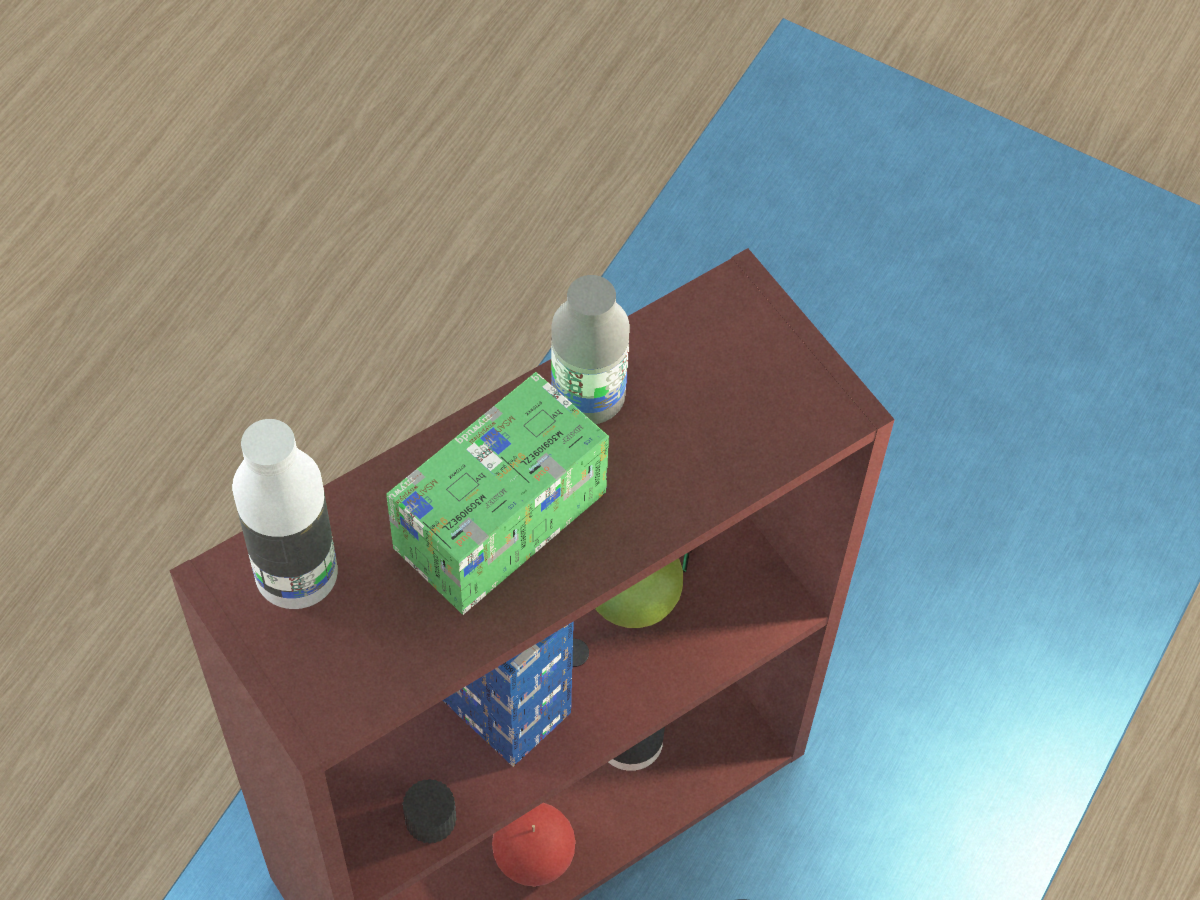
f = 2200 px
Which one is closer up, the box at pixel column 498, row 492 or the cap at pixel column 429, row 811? the box
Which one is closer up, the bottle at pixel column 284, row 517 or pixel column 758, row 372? the bottle at pixel column 284, row 517
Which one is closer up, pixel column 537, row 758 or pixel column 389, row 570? pixel column 389, row 570
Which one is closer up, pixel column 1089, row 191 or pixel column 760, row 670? pixel column 760, row 670
